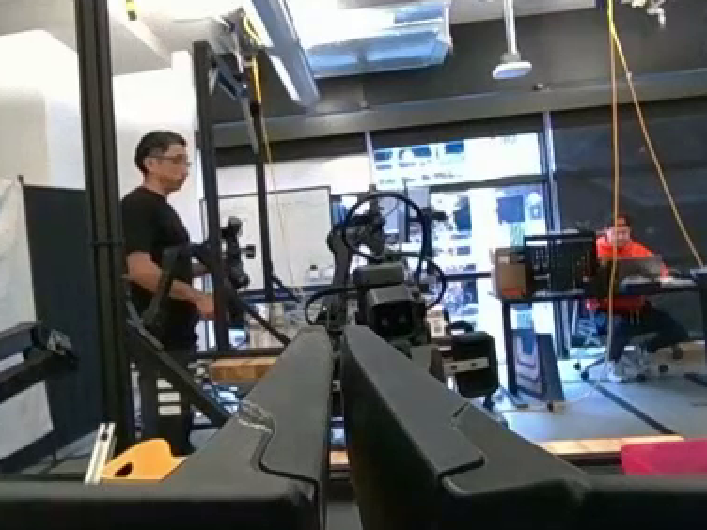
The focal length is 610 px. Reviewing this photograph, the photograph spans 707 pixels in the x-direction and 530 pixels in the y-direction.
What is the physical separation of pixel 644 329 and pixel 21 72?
14.535 ft

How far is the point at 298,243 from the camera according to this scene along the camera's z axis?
4574 millimetres

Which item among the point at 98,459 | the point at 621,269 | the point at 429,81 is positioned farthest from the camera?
the point at 429,81

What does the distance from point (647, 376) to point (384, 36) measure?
3.042 meters

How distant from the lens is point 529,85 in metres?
4.721

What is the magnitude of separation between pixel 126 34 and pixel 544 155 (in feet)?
10.071

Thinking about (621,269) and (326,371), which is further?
(621,269)

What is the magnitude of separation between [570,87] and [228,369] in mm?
3903

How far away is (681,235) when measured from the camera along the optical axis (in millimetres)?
4676

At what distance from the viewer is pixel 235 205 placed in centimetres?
388.1

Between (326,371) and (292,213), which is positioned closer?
(326,371)

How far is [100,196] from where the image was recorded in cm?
76.9

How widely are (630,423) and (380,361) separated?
155.39 inches

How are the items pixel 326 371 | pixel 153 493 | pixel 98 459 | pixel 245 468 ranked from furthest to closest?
pixel 98 459
pixel 326 371
pixel 245 468
pixel 153 493

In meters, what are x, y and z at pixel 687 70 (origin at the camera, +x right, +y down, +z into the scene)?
(2.392, -1.410, 4.645)

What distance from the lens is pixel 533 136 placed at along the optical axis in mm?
4736

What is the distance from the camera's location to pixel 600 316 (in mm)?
4449

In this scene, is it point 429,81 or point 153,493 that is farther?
point 429,81

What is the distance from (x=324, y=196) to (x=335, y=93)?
2.761ft

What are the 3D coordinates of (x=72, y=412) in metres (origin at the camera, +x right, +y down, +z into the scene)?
(-1.705, 0.894, 3.559)

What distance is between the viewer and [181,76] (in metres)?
4.032

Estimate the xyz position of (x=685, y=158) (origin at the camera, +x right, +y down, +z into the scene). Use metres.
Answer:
(2.386, -0.775, 4.681)

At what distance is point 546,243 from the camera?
168.59 inches
